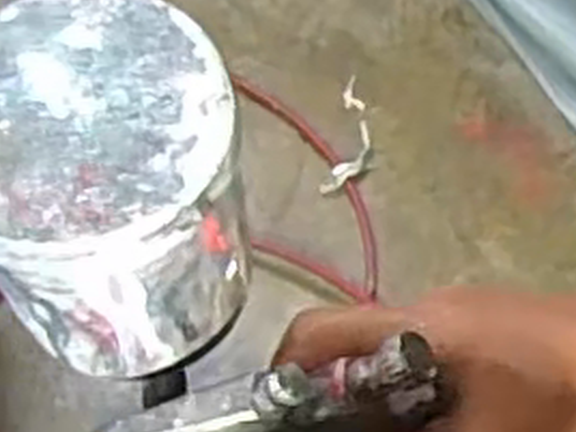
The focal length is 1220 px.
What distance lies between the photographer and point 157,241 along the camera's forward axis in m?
0.301

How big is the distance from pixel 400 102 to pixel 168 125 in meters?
1.334

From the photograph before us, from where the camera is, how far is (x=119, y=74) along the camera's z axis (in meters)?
0.311

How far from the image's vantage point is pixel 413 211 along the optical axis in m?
1.443

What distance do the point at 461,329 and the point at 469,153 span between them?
1165 mm

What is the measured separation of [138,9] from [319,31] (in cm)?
137.9

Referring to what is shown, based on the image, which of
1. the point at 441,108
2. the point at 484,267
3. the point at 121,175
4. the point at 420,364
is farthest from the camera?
the point at 441,108

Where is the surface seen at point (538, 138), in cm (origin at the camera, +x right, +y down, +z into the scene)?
(31.6, -9.8, 152.9)

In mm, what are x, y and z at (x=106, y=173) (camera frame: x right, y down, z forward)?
(-44, -10, 298)

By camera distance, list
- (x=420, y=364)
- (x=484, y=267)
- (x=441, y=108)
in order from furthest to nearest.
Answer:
(x=441, y=108) > (x=484, y=267) > (x=420, y=364)

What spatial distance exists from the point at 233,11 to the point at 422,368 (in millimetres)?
1412

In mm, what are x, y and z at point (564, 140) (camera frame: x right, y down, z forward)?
(349, -95, 1529)

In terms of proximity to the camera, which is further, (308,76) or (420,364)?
(308,76)

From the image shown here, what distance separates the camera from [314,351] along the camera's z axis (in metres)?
0.371

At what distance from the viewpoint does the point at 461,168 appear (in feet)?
4.881

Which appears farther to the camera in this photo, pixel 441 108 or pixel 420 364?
pixel 441 108

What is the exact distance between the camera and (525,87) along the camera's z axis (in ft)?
5.222

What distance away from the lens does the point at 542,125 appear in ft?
5.070

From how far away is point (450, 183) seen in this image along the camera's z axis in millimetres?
1472

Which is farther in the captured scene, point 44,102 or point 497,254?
point 497,254

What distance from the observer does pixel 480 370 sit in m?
0.351

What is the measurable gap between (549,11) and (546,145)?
17.2cm

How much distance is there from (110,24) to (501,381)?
0.483 feet
